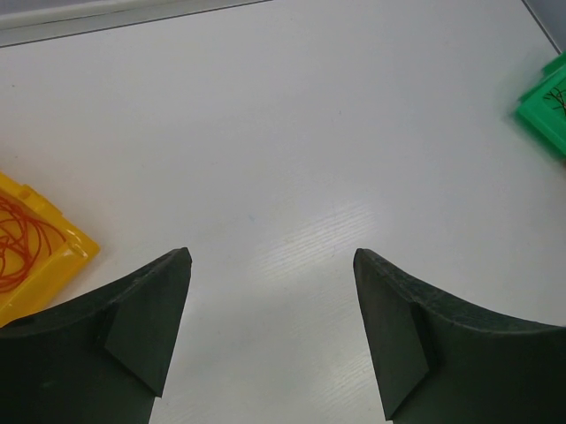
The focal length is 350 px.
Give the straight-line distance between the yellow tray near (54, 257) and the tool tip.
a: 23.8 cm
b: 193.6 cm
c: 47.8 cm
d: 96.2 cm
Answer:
a
